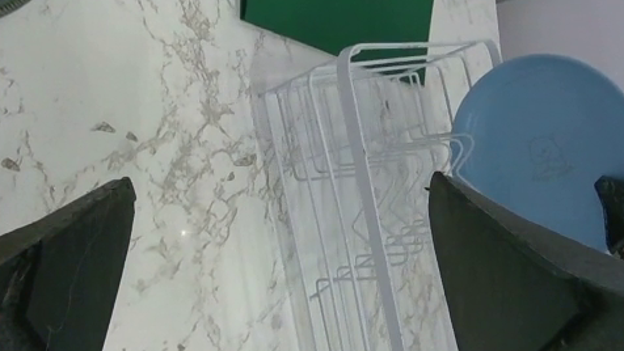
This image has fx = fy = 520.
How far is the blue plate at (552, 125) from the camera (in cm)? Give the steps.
True size ≈ 15.4 cm
Edge pixels: (471, 91), (615, 177)
Size in pixels = √((615 - 471)² + (177 - 91)²) = 168 px
Depth = focal length × true size / size in pixels = 520 × 15.4 / 168 = 47.7 cm
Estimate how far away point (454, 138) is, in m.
0.560
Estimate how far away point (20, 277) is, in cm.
8.6
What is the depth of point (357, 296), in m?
0.499
